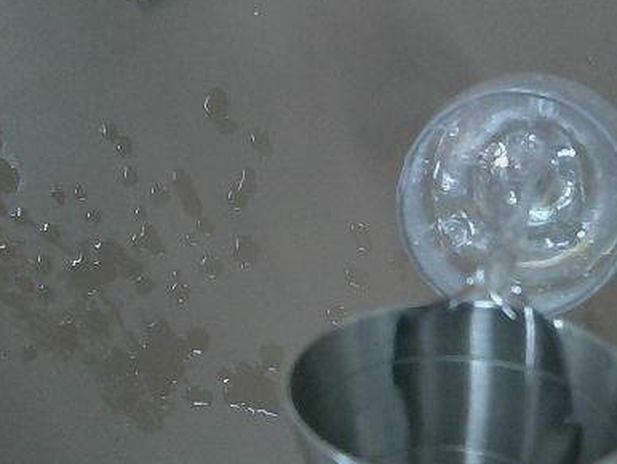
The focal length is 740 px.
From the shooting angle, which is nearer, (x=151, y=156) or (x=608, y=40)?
(x=608, y=40)

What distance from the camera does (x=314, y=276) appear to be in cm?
43.0

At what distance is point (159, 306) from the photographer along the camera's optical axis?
47.0cm

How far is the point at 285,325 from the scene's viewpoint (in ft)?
1.447

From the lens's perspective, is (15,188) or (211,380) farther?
(15,188)

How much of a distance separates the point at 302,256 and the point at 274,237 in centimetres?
2.1

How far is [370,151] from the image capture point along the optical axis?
0.407 metres

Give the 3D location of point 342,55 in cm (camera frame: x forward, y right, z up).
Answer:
(40.5, 1.9, 9.7)

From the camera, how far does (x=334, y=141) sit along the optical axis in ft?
1.358

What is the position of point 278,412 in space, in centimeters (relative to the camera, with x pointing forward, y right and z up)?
(45.0, -1.7, -10.6)

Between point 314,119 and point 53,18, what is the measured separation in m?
0.180

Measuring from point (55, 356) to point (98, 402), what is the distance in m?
0.042

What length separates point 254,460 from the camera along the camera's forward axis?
461 millimetres

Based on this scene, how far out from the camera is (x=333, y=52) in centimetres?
40.7

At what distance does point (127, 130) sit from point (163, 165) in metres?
0.032

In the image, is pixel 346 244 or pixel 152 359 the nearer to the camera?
pixel 346 244

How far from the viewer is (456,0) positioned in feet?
1.243

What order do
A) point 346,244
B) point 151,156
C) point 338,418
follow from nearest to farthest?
point 338,418 → point 346,244 → point 151,156

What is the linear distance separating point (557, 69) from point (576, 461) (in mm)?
195

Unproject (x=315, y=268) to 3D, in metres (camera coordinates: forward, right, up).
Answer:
(0.429, 0.004, -0.021)

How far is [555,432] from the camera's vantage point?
26.5cm

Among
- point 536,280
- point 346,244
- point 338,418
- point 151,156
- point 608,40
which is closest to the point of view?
point 536,280

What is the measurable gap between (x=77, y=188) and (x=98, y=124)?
4.3 centimetres
